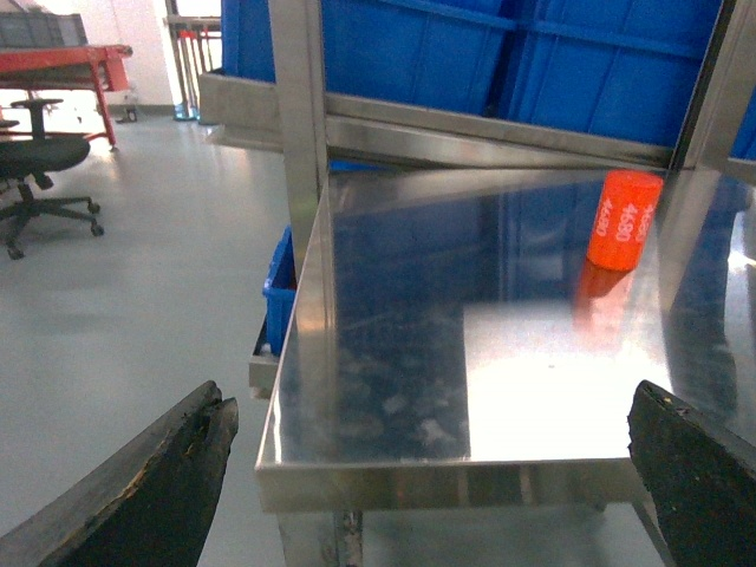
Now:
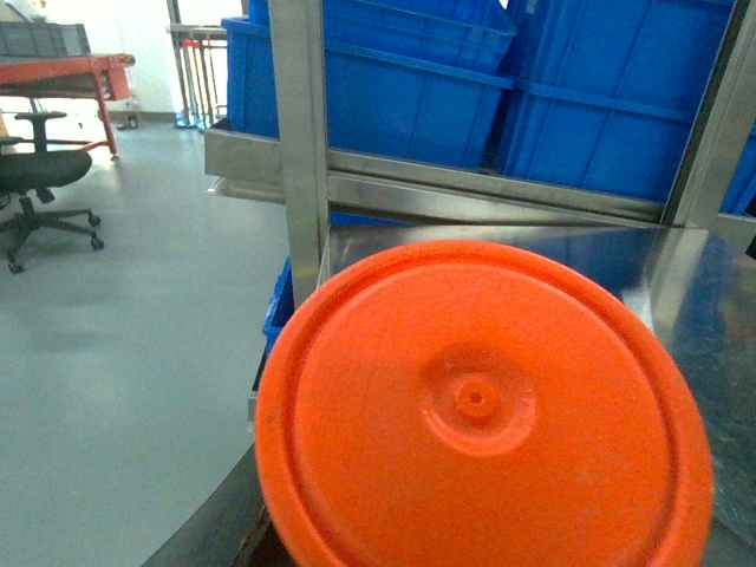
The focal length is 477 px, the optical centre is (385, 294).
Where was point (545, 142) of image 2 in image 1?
[549, 84]
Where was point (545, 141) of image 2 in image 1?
[549, 82]
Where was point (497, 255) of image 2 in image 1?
moved
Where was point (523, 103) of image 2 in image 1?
[527, 42]
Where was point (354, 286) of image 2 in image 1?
moved
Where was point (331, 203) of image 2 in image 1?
[330, 148]
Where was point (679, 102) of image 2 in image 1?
[689, 37]
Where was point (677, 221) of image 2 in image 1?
[687, 164]
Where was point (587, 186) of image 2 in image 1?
[594, 131]
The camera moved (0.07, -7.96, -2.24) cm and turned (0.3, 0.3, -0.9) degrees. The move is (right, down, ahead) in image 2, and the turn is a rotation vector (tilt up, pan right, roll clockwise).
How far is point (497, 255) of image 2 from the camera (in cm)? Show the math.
Match in image 1: it moved, so can't triangulate
Depth by eye ≈ 7.0 cm
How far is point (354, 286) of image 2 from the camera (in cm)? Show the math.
Match in image 1: it moved, so can't triangulate
Depth by eye ≈ 7.0 cm
